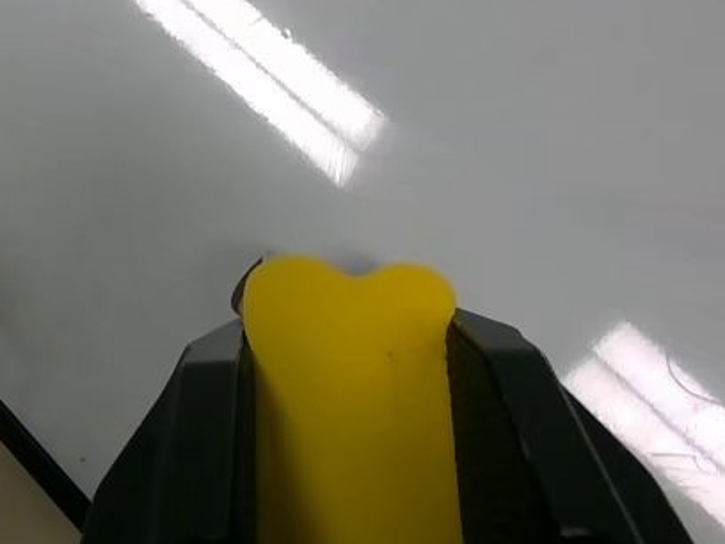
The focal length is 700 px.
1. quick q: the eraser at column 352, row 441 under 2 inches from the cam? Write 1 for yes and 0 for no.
0
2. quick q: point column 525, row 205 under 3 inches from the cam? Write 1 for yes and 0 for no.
0
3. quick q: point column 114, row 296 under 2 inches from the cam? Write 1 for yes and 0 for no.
0
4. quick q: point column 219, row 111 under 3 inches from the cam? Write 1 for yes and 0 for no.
0
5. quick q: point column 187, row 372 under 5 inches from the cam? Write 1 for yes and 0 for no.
1
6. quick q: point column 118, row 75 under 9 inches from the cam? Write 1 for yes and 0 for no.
1
